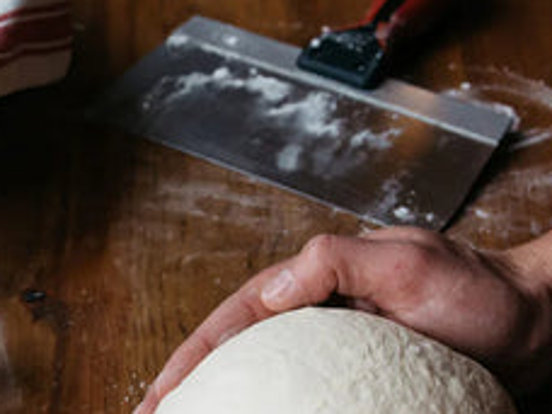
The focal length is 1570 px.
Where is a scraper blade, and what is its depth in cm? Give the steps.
Location: (308, 124)
Edges: (119, 81), (483, 168)
Span in the image = √((483 − 119)² + (168 − 81)²) = 374 px
Real span ≈ 19.4 cm
Distance = focal length × real span / span in the image = 1570 × 19.4 / 374 = 81.4 cm
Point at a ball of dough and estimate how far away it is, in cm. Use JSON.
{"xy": [306, 400], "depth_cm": 58.3}
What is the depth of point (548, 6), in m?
0.937
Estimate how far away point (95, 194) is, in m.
0.778
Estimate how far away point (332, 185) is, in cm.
78.2
